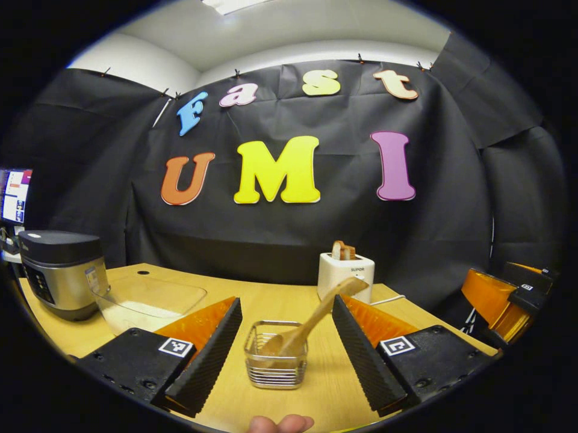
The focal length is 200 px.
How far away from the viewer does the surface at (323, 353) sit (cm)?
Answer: Estimated at 25.3 centimeters.
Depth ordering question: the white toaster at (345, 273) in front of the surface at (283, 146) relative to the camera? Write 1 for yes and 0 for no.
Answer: 1
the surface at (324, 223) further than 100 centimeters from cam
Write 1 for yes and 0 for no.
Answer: 0
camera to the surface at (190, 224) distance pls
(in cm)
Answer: 74.2 centimeters from the camera.
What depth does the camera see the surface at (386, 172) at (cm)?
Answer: 57.7 centimeters from the camera.
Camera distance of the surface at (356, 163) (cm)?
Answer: 60.7 centimeters or so.
